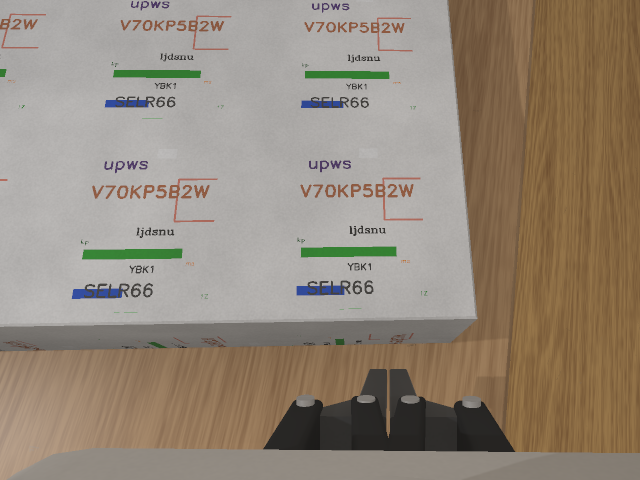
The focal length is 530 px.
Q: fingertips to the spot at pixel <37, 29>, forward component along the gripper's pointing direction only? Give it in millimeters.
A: ~44 millimeters
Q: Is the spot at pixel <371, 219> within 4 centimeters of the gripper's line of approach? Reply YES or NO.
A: NO
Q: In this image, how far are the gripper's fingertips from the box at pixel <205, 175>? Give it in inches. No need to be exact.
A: ~4 inches
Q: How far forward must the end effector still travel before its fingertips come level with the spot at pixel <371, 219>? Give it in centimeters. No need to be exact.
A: ~2 centimeters
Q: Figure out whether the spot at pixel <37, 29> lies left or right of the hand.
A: Left
